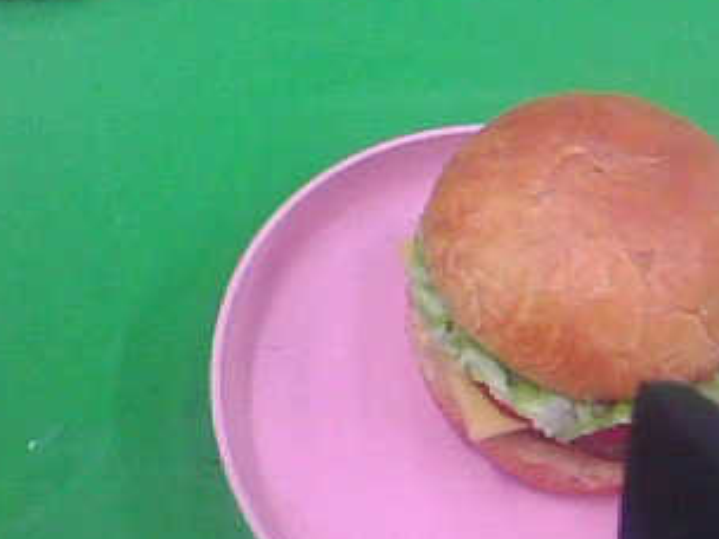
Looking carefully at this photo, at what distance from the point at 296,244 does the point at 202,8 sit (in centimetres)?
16.5

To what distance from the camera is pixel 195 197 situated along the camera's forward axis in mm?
450

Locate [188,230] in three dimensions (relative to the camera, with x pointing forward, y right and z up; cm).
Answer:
(44.1, -6.4, 1.5)

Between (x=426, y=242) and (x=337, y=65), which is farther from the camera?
(x=337, y=65)

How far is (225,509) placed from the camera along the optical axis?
1.216ft

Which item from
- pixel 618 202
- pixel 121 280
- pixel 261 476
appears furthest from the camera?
pixel 121 280

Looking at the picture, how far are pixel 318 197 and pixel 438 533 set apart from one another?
0.382 ft

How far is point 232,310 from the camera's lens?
14.75 inches

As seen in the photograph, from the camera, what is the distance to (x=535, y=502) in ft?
1.178

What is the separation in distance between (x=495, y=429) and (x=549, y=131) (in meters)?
0.083

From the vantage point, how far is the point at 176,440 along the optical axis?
39.0 cm

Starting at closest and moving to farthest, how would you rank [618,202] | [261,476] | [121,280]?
[618,202] → [261,476] → [121,280]

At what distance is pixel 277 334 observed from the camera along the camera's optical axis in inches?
15.26

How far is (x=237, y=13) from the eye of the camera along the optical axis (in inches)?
20.19

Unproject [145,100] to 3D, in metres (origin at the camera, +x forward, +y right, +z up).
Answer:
(0.481, -0.088, 0.070)

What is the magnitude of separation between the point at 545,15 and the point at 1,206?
0.795 ft

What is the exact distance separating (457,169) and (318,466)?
0.100m

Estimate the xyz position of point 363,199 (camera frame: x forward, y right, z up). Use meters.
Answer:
(0.411, 0.001, 0.024)

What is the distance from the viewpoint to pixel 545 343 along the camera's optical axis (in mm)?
311

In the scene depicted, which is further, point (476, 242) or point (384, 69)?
point (384, 69)

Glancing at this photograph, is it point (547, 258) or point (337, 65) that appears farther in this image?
point (337, 65)

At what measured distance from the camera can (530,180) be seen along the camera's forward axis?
319mm
